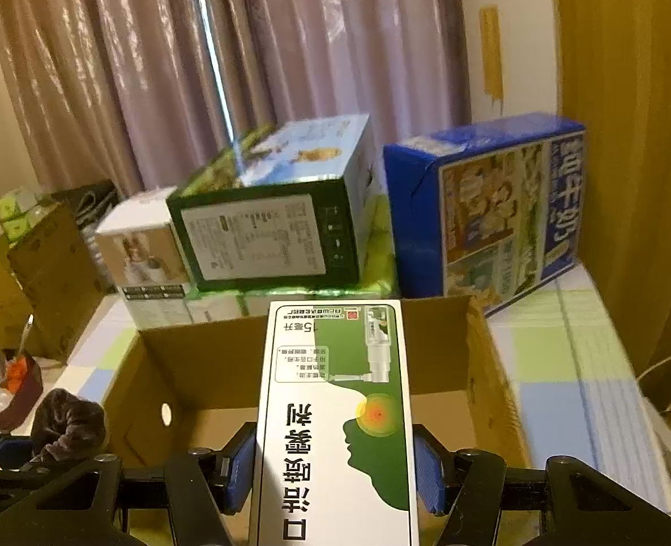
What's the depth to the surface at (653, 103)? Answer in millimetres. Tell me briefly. 475 mm.
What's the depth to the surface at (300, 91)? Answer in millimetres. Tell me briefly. 1351 mm.
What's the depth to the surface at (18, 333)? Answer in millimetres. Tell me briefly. 1029 mm.
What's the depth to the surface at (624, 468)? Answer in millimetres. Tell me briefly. 313 mm.
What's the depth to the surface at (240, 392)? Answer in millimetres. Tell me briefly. 443 mm.
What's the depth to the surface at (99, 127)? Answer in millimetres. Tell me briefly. 1414 mm.
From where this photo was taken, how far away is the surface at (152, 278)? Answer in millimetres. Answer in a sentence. It's roughly 545 mm from the lens.
